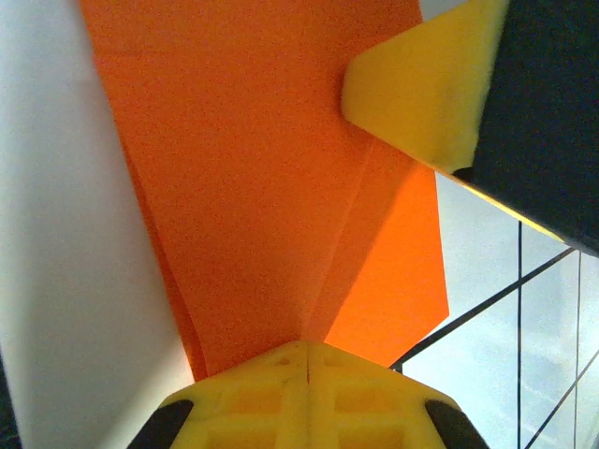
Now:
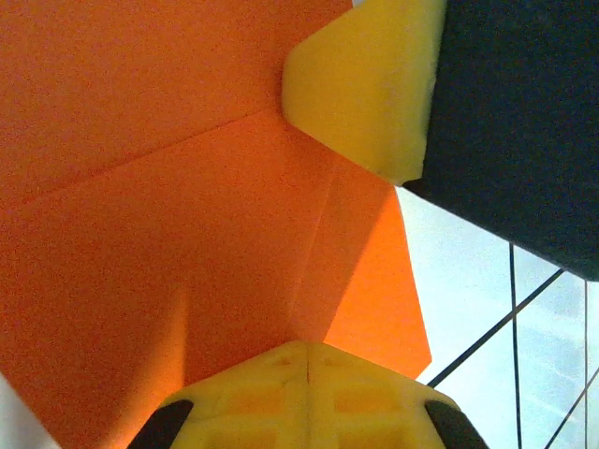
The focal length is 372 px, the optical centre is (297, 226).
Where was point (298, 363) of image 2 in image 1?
on the gripper
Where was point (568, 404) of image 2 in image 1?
[559, 395]
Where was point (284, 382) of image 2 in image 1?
on the gripper
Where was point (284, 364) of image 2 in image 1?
on the gripper
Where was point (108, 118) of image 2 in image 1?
out of view
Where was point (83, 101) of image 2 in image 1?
out of view
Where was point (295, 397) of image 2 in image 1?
on the gripper
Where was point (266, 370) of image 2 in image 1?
on the gripper
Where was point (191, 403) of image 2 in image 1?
on the gripper
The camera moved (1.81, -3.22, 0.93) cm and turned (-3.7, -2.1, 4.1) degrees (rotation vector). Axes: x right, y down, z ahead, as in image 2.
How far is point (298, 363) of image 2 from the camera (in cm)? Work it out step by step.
Same point in image 1: it moves with the camera, so can't triangulate
Depth ~ 7.8 cm
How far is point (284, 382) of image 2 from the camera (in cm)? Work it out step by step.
Same point in image 1: it moves with the camera, so can't triangulate
Depth ~ 7.1 cm
